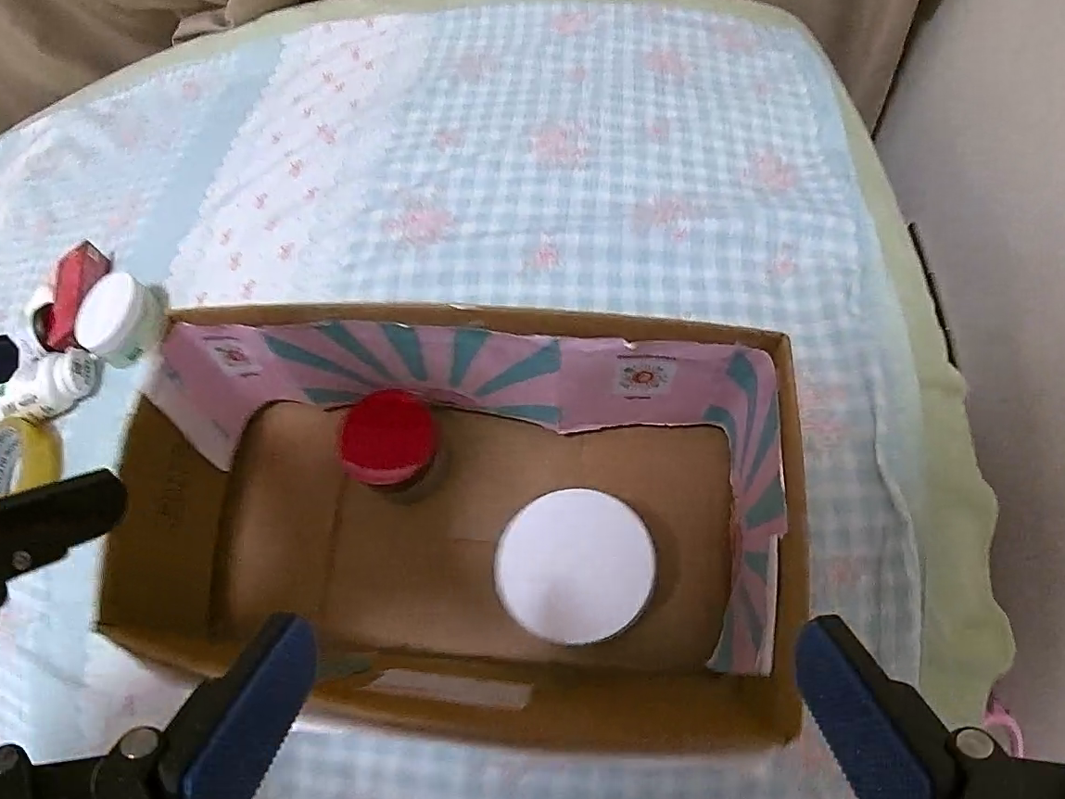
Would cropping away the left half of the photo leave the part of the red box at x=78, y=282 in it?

No.

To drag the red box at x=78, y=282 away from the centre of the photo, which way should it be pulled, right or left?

Left.

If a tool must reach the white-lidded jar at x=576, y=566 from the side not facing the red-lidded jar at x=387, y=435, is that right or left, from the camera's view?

Right.

